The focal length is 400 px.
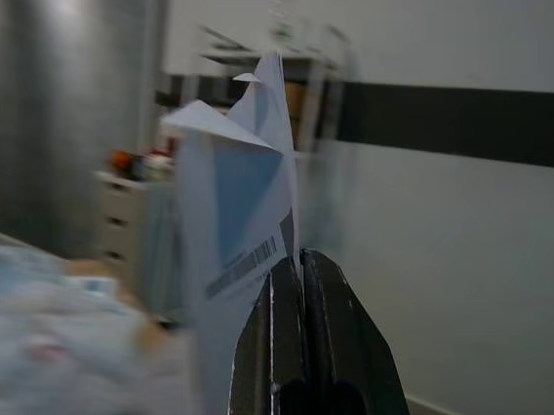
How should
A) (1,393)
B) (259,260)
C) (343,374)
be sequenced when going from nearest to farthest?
1. (343,374)
2. (259,260)
3. (1,393)

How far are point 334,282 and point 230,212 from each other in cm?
7.1

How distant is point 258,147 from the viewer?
0.137 meters

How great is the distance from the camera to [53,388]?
295 mm

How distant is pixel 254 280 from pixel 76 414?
244 mm

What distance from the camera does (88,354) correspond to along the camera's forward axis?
1.080 feet

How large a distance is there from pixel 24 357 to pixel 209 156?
10.25 inches

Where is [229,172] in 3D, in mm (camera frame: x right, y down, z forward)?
(-18, -13, 148)

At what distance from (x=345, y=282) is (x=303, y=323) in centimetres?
1.4

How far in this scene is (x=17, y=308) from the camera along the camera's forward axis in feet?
1.125

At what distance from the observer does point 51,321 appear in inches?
13.34

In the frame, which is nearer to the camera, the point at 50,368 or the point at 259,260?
the point at 259,260

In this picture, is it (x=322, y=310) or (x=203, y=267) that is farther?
(x=203, y=267)

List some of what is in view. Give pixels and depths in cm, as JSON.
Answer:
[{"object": "folded white paper", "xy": [240, 224], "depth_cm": 14.3}]

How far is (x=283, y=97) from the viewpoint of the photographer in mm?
131

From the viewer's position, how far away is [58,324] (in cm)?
34.1

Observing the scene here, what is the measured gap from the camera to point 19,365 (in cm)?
29.5

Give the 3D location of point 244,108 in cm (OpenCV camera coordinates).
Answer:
(-1.2, -3.6, 14.7)
